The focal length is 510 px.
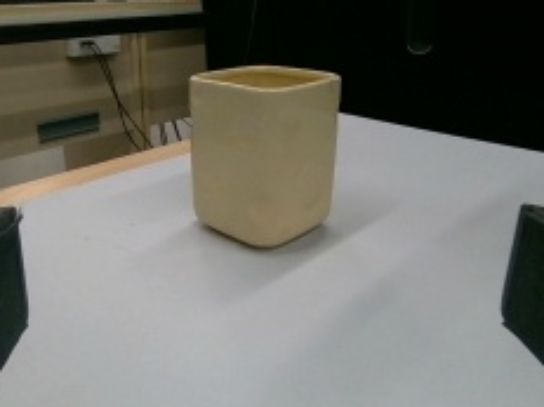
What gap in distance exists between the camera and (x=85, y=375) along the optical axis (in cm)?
22.9

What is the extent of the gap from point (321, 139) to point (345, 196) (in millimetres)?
112

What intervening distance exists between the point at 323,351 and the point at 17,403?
14.3 cm

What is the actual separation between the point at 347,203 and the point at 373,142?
0.616 ft

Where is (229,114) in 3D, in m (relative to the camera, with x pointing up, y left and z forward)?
(0.056, 0.027, 0.317)

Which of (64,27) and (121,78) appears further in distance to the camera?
(121,78)

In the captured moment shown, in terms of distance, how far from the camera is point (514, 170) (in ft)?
1.708

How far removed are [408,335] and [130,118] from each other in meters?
1.527

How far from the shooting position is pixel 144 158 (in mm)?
581

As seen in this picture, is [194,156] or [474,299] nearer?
[474,299]

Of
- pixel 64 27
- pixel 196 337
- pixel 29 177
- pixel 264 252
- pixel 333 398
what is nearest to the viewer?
pixel 333 398

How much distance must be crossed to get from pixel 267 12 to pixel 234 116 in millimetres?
1115

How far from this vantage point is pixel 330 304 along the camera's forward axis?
11.59 inches

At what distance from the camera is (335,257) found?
0.345 meters

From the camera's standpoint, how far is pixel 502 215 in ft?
1.368

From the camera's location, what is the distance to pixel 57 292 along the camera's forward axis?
289 millimetres

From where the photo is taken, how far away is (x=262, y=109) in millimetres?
304

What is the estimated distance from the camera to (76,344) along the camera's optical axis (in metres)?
0.248

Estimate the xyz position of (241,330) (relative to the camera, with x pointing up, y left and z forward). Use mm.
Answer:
(-66, 16, 267)

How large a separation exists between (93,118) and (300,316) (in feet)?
4.771

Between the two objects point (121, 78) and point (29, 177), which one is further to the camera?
point (29, 177)

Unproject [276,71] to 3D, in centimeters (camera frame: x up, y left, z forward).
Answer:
(9.8, -0.3, 38.0)

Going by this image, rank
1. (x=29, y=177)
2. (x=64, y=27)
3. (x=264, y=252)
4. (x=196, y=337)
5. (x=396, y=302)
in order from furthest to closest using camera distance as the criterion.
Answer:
(x=29, y=177), (x=64, y=27), (x=264, y=252), (x=396, y=302), (x=196, y=337)
